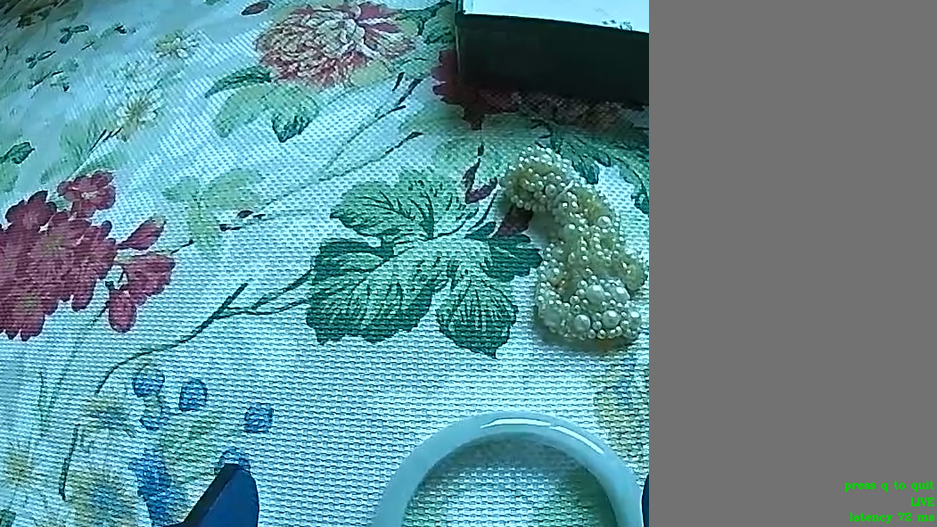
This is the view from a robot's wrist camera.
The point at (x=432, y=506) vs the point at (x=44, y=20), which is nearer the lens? the point at (x=432, y=506)
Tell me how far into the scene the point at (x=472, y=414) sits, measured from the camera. Estimated at 13.8 centimeters.
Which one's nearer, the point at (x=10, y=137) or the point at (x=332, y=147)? The point at (x=332, y=147) is closer.
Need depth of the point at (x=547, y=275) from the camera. Approximately 15.0 centimeters.
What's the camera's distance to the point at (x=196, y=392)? Estimated at 15.9 centimeters.
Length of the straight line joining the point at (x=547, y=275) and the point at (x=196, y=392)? My estimate is 10.9 centimeters.
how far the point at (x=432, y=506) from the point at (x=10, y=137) Somewhere around 27.6 centimeters.
